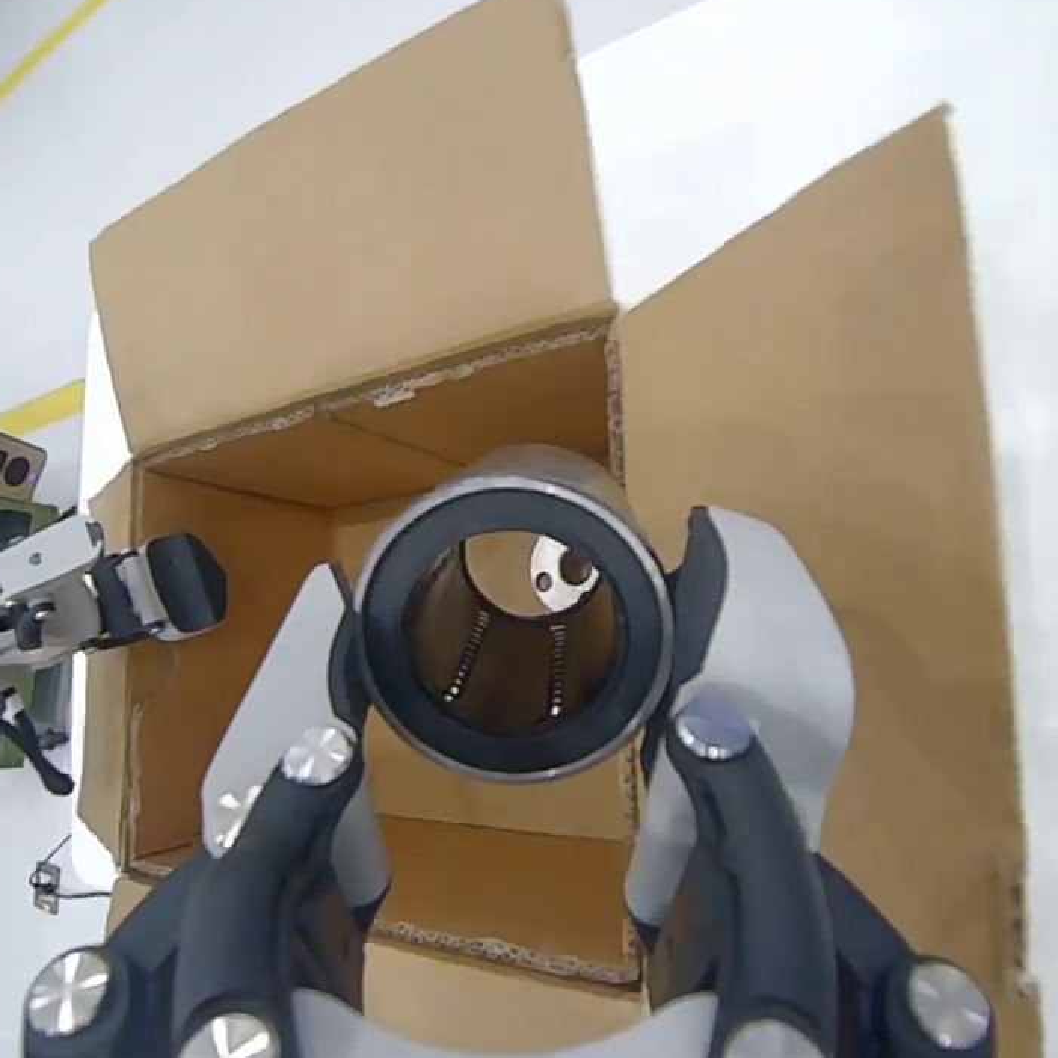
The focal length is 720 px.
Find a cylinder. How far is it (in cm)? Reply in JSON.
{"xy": [518, 630], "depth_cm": 15.8}
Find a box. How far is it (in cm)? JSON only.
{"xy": [370, 298], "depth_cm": 30.0}
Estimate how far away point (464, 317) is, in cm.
28.2
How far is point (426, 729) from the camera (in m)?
0.113
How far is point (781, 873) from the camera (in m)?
0.070
